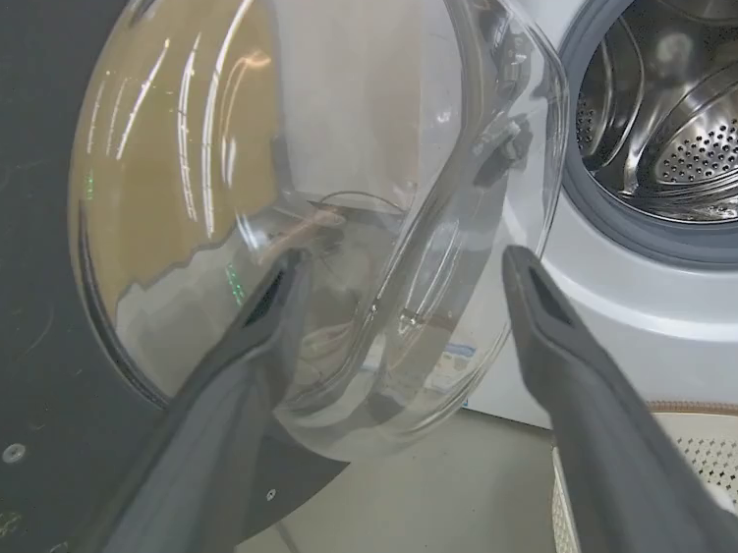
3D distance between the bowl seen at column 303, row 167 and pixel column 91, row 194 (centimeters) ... 8
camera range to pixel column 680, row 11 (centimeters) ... 66
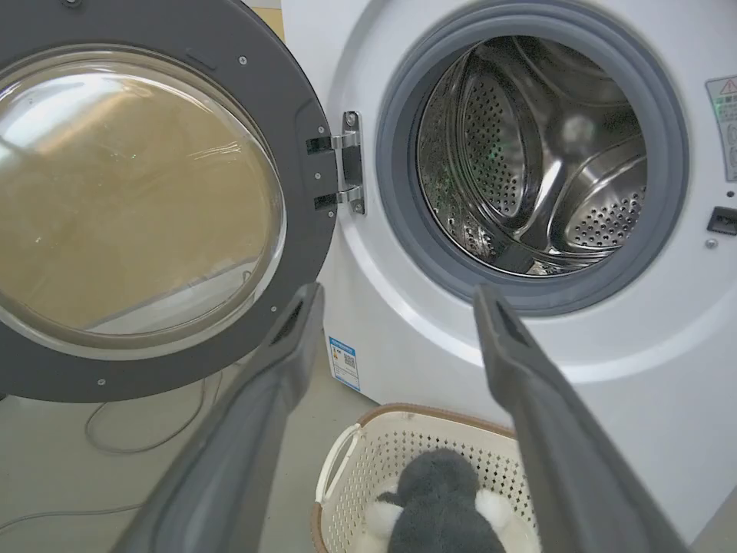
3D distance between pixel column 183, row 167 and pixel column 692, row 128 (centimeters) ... 47
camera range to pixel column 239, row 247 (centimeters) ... 46
